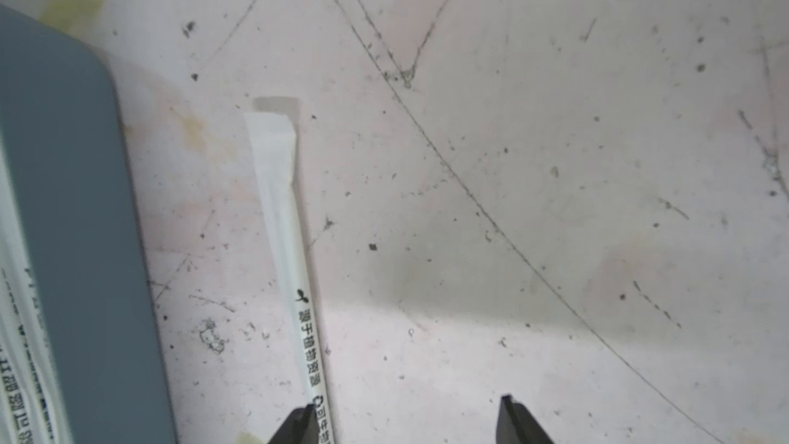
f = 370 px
Along the gripper's pointing direction, the shallow blue-grey plastic storage box at (x=48, y=80) lies ahead of the fingertips by 2 inches.
Lining the jaws up with the shallow blue-grey plastic storage box at (x=48, y=80) requires a translation of 4 inches to the left and 3 inches up.
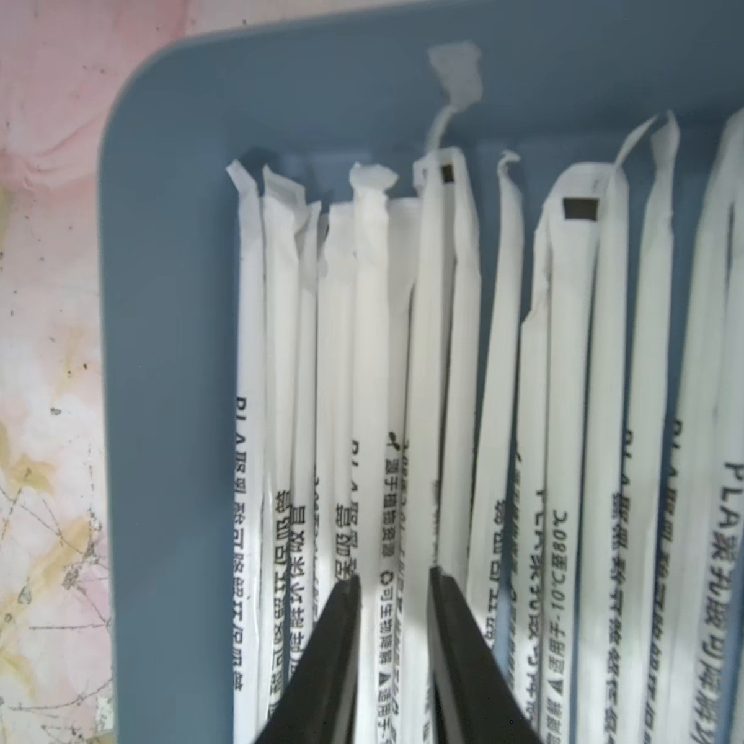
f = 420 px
Along the gripper's pointing direction, the shallow blue-grey plastic storage box at (x=314, y=97) lies ahead of the fingertips by 2 inches.
Lining the jaws up with the shallow blue-grey plastic storage box at (x=314, y=97) requires a translation of 1 inch to the left and 4 inches up.
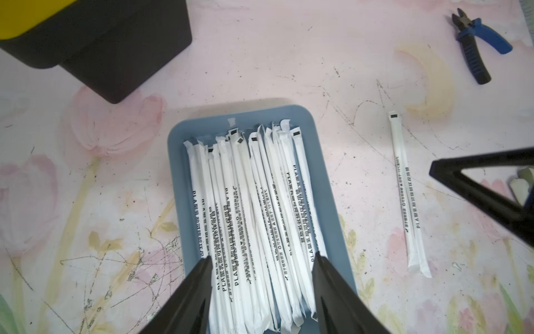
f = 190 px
Along the gripper's pointing direction, the shallow blue-grey plastic storage box at (x=192, y=129) lies ahead of the fingertips by 6 inches.
Lining the jaws up with the shallow blue-grey plastic storage box at (x=192, y=129) requires a translation of 3 inches to the left and 1 inch up.
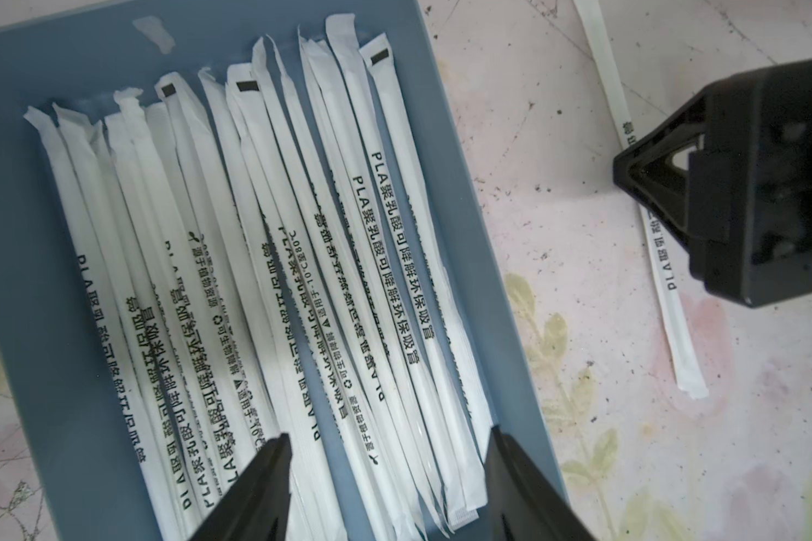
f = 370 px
Along the gripper's pointing direction, the shallow blue-grey plastic storage box at (x=63, y=59) lies ahead of the fingertips by 4 inches.
Lining the jaws up with the shallow blue-grey plastic storage box at (x=63, y=59) requires a translation of 5 inches to the left and 3 inches up.
